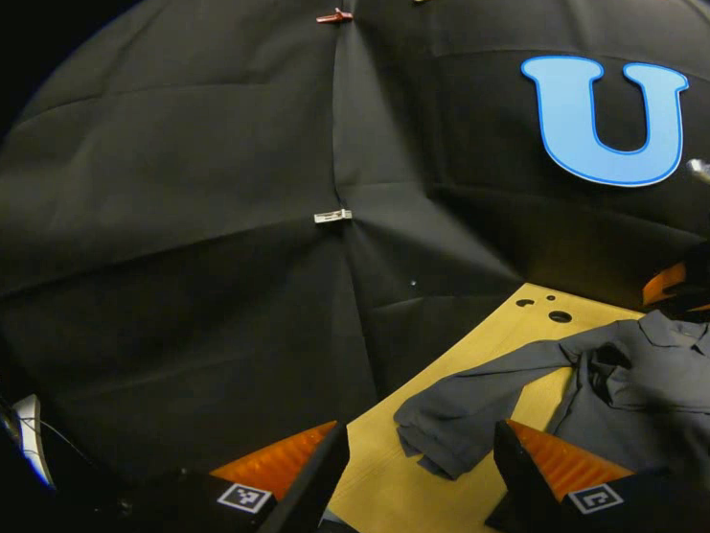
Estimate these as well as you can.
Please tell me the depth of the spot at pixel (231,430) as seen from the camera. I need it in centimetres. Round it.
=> 63 centimeters.
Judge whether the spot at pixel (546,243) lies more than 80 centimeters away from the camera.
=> Nope.
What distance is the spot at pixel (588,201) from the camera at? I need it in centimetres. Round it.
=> 46 centimeters.
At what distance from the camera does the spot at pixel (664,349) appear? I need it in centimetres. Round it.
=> 33 centimeters.
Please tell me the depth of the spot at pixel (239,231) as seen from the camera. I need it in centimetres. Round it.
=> 59 centimeters.
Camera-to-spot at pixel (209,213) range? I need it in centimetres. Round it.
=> 56 centimeters.
